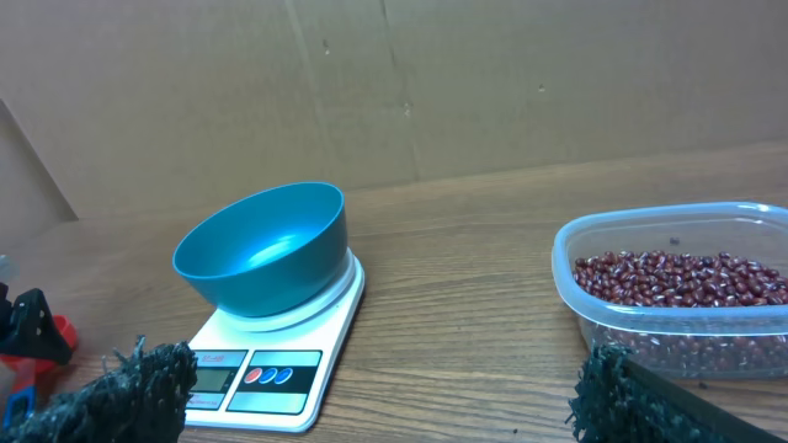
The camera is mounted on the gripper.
For the fingertips to be even with the blue bowl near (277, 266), the arm must advance 20.5 cm.
I need to move sideways to line up with the blue bowl, and the move is 9.2 cm left.
Along the gripper's pointing direction, the scale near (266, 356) lies ahead of the fingertips by 19.1 cm.
Compared with the jaws, the scale is off to the left.
